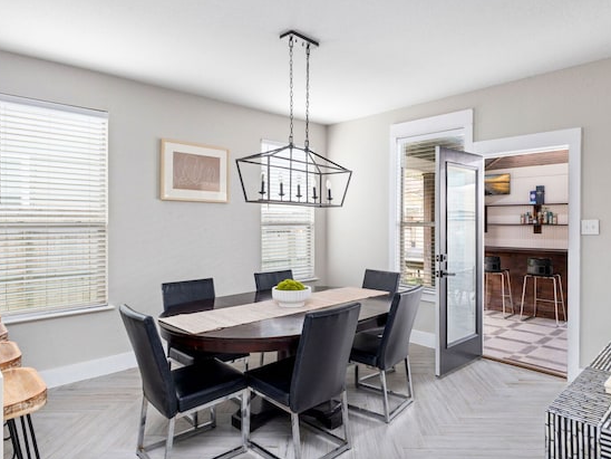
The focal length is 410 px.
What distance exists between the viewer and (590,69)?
10.7 ft

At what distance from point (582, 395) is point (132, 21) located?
3043mm

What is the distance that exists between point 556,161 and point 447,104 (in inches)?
111

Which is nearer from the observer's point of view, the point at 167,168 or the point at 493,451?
the point at 493,451

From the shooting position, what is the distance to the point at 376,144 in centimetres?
492

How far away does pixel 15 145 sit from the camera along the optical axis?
10.8 ft

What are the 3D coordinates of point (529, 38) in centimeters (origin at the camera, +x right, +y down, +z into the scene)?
(158, -134, 282)

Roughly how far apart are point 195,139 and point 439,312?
292 cm

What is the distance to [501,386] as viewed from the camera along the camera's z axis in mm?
3324

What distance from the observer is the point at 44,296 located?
3.45m

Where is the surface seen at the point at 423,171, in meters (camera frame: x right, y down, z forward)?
(1.33, -0.65, 4.58)

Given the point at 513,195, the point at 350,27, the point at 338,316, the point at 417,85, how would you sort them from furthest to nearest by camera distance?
the point at 513,195 > the point at 417,85 > the point at 350,27 > the point at 338,316

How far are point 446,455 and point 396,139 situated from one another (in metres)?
3.32

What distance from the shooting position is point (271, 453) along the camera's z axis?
241 cm

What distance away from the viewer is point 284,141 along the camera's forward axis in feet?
16.7

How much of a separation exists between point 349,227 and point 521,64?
2.65m

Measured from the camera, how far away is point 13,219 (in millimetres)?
3284

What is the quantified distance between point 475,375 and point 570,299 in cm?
103

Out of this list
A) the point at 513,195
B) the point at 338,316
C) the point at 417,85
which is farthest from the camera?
the point at 513,195

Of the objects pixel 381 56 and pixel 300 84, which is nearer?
pixel 381 56

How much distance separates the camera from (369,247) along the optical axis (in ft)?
16.5

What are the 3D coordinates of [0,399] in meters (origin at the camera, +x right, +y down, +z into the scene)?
(-0.84, 0.47, 1.17)

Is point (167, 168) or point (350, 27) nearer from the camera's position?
point (350, 27)
